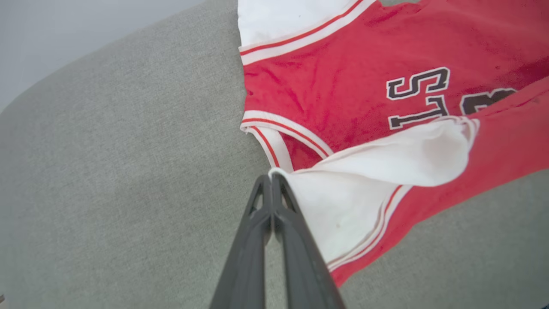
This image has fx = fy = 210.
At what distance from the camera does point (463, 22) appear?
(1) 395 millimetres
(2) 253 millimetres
(2)
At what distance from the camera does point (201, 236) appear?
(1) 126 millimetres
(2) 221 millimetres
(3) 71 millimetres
(2)
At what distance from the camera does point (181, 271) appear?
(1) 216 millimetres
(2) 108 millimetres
(1)
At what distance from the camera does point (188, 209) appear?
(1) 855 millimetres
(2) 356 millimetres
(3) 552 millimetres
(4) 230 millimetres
(4)
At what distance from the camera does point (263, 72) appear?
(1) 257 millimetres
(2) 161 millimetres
(1)
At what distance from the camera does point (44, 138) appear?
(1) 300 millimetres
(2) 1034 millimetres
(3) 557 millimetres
(1)
